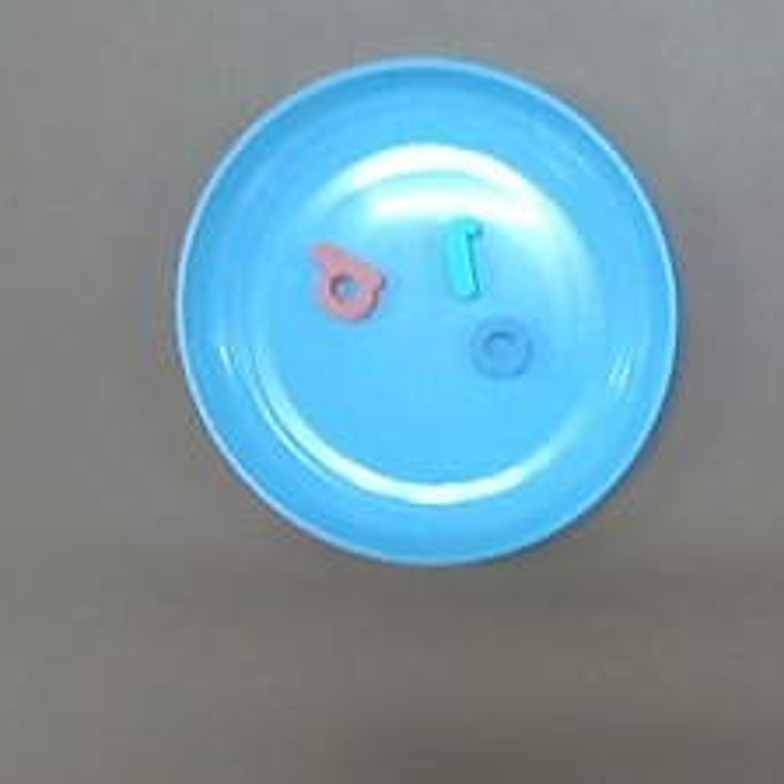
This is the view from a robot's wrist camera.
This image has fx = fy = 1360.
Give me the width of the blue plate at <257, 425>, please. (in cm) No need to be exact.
20 centimetres
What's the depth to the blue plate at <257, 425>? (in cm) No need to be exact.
55 centimetres
